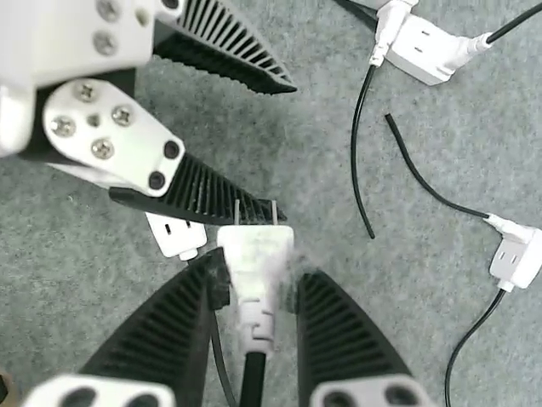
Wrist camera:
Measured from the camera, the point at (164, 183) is 4.5 in away.
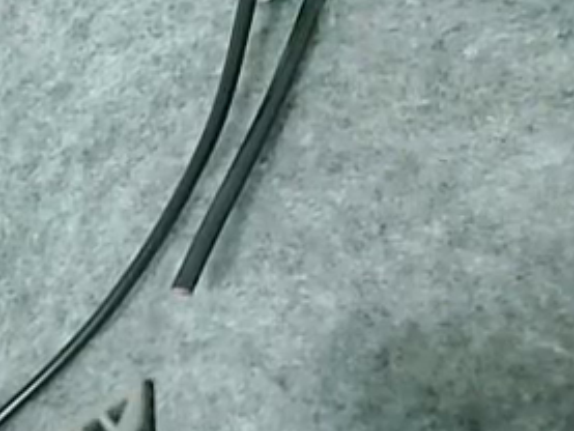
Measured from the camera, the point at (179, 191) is 8.0 in away.
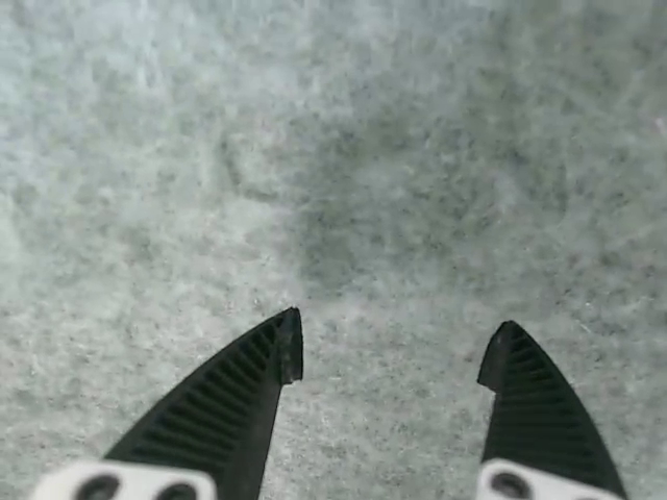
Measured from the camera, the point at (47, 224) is 4.8 in away.
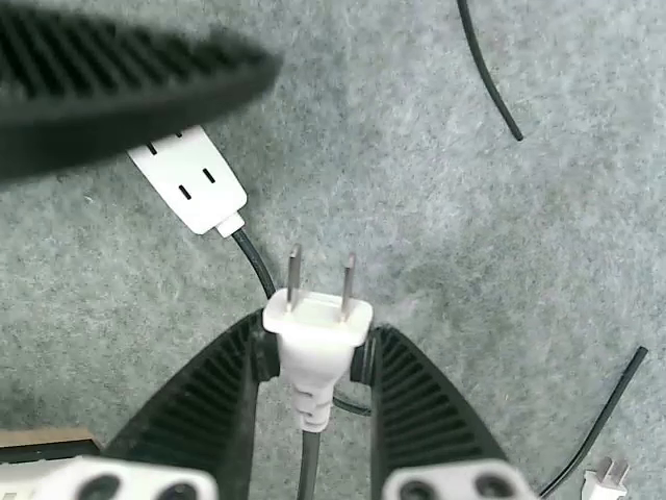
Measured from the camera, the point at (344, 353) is 4.3 in away.
